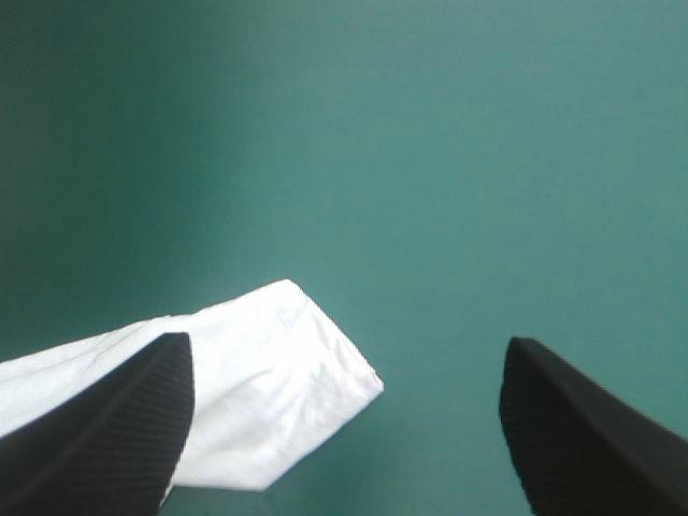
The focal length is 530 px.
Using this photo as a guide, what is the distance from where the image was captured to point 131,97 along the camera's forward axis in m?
0.384

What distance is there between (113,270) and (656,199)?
14.53 inches

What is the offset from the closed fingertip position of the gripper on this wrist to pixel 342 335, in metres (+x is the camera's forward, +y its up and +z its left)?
(0.212, -0.033, 0.002)

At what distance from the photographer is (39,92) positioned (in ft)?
1.254

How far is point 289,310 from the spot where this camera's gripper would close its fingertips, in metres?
0.211

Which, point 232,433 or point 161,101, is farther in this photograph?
point 161,101

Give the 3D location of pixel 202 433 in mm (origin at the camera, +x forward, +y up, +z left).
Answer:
(309, -116, 81)

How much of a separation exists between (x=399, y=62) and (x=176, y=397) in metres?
0.339

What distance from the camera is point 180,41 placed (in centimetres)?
39.9

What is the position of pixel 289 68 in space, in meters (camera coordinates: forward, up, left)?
(0.394, 0.122, 0.039)

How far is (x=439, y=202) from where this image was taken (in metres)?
0.366

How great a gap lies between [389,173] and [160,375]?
0.287 meters

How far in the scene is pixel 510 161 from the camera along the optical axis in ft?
1.235

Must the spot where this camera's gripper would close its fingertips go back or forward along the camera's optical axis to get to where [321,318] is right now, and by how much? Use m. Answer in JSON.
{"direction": "forward", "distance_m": 0.213}

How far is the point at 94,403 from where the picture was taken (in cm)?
8.7

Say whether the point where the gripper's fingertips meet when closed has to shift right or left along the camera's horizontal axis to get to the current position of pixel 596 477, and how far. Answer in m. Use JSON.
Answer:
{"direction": "right", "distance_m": 0.037}

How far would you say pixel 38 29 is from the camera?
1.304 feet

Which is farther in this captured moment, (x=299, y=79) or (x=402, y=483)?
(x=299, y=79)

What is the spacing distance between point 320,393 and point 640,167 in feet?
0.888

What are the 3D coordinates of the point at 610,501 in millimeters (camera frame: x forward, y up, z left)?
(77, -39, -39)

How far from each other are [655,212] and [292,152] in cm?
25.3

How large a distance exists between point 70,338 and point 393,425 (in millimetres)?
207

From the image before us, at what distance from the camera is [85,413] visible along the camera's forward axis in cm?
8.4

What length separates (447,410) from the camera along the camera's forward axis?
12.87 inches
